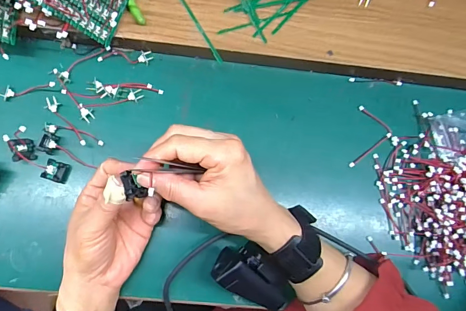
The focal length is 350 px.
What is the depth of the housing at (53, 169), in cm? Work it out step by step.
Edge pixels: (44, 167), (68, 175)
True span ~ 2.5 cm
Span in the image = sqrt((68 - 44)**2 + (175 - 167)**2) = 25 px
Distance = focal length * true span / span in the image = 350 * 2.5 / 25 = 35.0 cm
